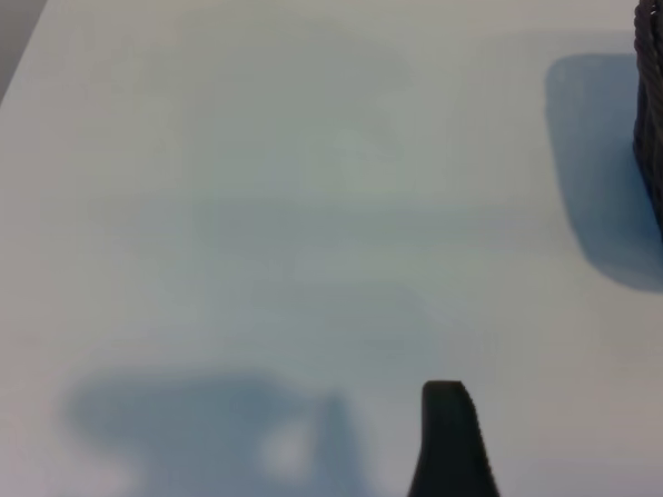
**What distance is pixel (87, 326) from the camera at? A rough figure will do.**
30 centimetres.

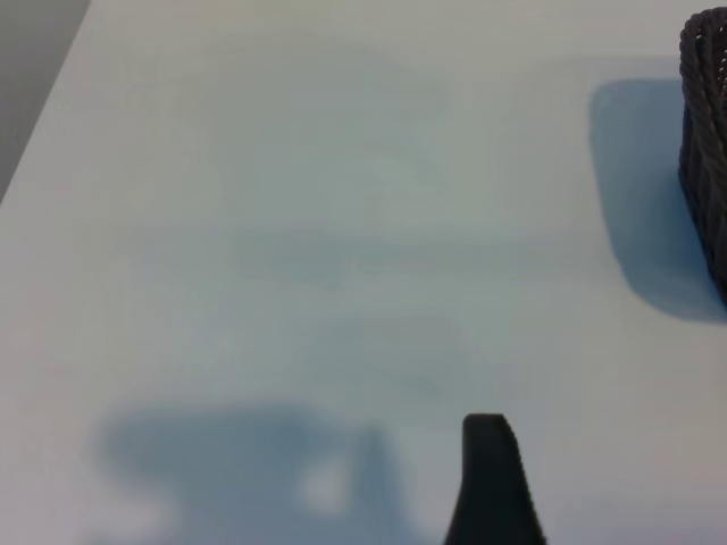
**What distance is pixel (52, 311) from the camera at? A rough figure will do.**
31 centimetres.

